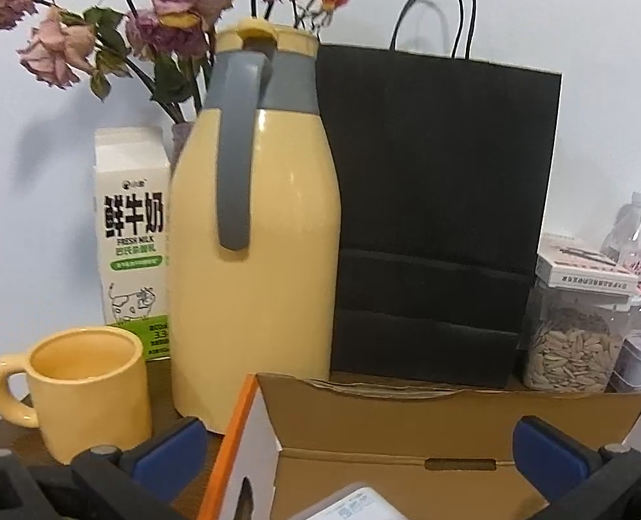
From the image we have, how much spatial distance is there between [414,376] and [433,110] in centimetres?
26.9

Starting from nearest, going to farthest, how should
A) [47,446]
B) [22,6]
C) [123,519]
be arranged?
[123,519] < [47,446] < [22,6]

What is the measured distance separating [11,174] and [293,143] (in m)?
0.549

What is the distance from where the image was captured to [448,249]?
17.87 inches

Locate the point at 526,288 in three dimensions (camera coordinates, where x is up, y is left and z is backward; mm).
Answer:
(-26, -201, -442)

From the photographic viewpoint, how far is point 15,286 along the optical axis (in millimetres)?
673

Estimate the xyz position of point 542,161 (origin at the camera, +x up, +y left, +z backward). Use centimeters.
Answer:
(9.6, -20.5, -41.0)

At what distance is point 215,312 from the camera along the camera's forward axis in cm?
33.7

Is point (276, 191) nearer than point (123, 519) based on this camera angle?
No

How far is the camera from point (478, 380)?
18.61 inches

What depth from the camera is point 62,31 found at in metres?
0.340

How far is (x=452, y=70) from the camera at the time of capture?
0.418 meters

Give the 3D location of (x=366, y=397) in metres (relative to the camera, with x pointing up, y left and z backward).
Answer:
(-0.097, -0.032, -0.328)

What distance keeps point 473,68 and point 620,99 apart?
0.237 m

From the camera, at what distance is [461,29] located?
0.465 meters

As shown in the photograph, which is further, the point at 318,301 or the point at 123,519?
the point at 318,301

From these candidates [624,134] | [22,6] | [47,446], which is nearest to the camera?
[47,446]

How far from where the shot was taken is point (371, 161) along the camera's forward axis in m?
0.454

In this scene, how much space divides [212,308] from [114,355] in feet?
0.332

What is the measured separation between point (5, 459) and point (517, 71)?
1.505 feet

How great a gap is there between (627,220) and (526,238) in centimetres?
19.8

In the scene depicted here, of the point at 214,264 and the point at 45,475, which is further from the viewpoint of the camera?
the point at 214,264

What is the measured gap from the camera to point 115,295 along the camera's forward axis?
0.439 m
